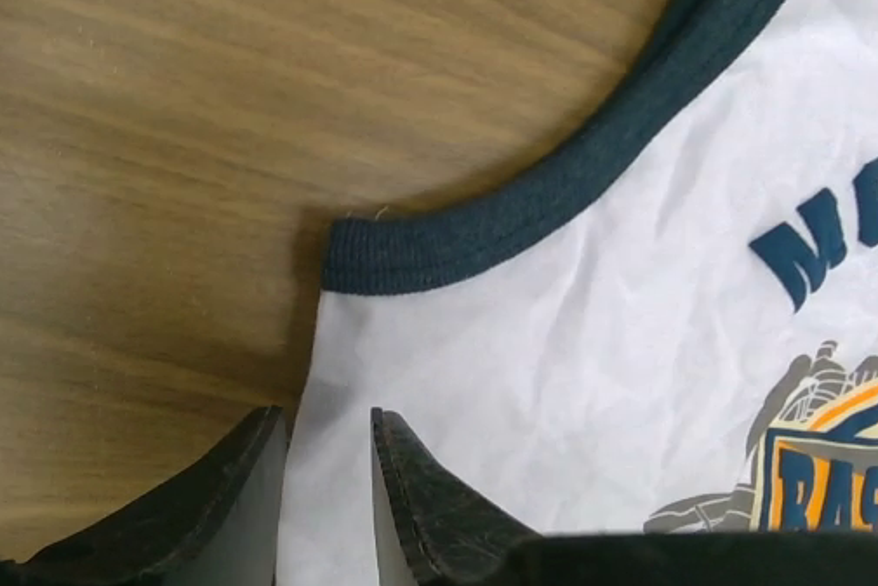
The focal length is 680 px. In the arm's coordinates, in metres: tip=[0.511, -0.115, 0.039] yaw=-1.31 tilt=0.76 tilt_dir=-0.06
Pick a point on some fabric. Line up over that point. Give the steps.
Fabric: pixel (647, 338)
Where the gripper would land: (307, 401)
Offset right in the picture ≈ 0.096 m
Offset up in the picture ≈ 0.011 m
Picture right, in the arm's axes = (cos(yaw), sin(yaw)) = (cos(-1.31), sin(-1.31)) = (0.258, -0.966)
Picture up, in the arm's axes = (-sin(yaw), cos(yaw)) = (0.966, 0.258)
Move = offset right × picture right + offset up × picture up = 0.096 × (0.258, -0.966) + 0.011 × (0.966, 0.258) = (0.035, -0.090) m
Goal = tip + move = (0.511, -0.115) + (0.035, -0.090) = (0.546, -0.205) m
Length of the move = √(0.035² + (-0.090)²) = 0.097 m
Lined up already (within 0.02 m)? 0.097 ≥ 0.02, so no
